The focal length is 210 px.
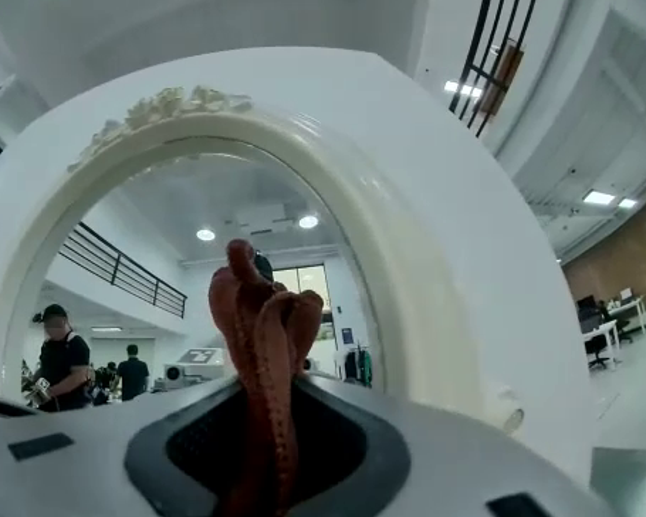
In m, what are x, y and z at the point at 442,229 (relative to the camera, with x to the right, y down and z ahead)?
(0.096, -0.023, 0.167)

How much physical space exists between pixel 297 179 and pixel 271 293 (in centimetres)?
14.3

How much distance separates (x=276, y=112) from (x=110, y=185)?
0.28 m

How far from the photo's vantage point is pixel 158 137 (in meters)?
0.22

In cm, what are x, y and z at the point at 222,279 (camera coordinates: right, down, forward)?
(-4.8, 1.0, 9.5)

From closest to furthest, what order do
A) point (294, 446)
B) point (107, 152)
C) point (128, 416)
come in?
point (128, 416) → point (294, 446) → point (107, 152)

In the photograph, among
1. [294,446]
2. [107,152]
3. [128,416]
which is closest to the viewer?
[128,416]

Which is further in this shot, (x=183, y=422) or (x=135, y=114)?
(x=135, y=114)

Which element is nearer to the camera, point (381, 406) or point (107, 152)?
point (381, 406)

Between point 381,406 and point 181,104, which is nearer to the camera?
point 381,406

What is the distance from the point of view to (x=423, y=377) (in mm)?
112

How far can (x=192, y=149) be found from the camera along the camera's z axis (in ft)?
0.82

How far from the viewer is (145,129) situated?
210 millimetres

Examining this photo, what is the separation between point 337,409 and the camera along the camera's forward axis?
0.07 metres

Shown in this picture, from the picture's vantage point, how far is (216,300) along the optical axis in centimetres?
9.4

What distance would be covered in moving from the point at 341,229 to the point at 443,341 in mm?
103

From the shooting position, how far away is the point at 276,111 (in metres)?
0.21

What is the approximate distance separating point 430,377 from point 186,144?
1.190ft

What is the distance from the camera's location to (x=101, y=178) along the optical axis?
0.676 ft

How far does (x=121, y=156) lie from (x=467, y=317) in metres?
0.44

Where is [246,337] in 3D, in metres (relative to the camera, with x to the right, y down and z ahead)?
(-0.032, 0.034, 0.085)

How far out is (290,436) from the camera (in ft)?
0.24

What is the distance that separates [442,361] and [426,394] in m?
0.02
